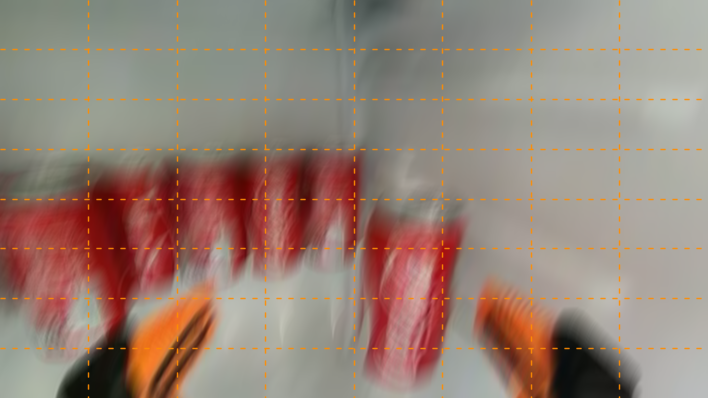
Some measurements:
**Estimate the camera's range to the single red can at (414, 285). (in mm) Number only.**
176

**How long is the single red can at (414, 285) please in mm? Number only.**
106

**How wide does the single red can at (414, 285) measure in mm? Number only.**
44

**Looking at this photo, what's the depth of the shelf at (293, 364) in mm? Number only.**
403

